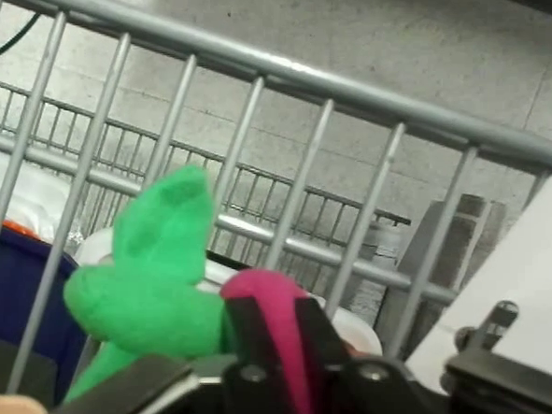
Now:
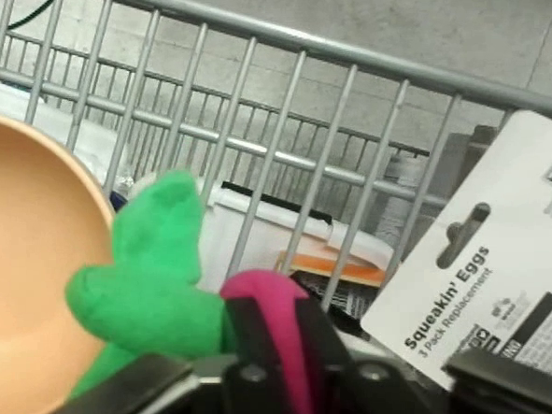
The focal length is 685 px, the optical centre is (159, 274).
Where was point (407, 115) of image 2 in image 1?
[389, 181]
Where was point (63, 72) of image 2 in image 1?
[20, 115]
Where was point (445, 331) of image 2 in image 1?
out of view
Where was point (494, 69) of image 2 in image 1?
hidden
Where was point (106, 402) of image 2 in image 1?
on the gripper
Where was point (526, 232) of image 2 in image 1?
out of view
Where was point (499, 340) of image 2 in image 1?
out of view
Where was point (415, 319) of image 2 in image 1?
out of view
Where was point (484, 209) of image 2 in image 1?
[508, 309]
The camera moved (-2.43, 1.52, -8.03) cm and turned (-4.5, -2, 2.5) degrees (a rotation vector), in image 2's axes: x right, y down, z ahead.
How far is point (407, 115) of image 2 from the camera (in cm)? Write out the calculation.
Match in image 1: (389, 181)
Lens distortion: small
With the camera's turn undone = (389, 181) rotated by (4.5, 2, -2.5) degrees = (414, 113)
Shift in x = 414 - 407 = 7 px, too small to triangulate
Depth: about 92.6 cm
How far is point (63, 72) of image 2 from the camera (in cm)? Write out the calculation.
Match in image 1: (20, 115)
Lens distortion: small
With the camera's turn undone = (20, 115) rotated by (4.5, 2, -2.5) degrees = (34, 64)
Shift in x = 34 - 63 = -29 px
Pixels from centre = 34 - 159 = -125 px
Depth = (focal length * move right - pixels from centre * move ahead) / shift = (685 * (-2.43) - (-125) * (-8.03)) / (-29) = (-1664.55 - 1003.75) / (-29) = -2668.3 / (-29) = 92.0 cm
